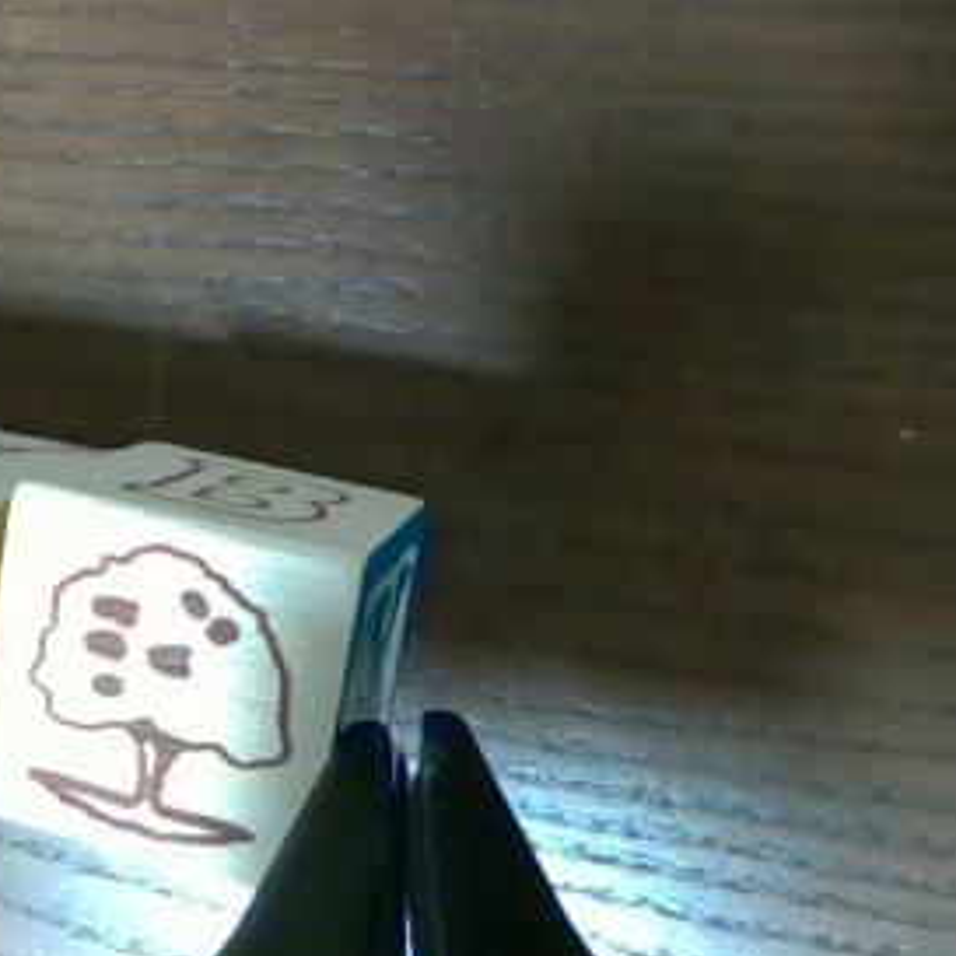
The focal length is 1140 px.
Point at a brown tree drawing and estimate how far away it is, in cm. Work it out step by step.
Position in the image: (159, 667)
Opposite edges: (159, 548), (159, 838)
Apparent span = 838 - 548 = 290 px
Physical span ≈ 2.4 cm
Depth = focal length · physical span / apparent span = 1140 · 2.4 / 290 = 9.4 cm
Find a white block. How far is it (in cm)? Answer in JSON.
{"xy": [204, 572], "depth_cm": 9.0}
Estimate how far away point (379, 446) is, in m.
0.117
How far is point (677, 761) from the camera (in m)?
0.113
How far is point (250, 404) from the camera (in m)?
0.119
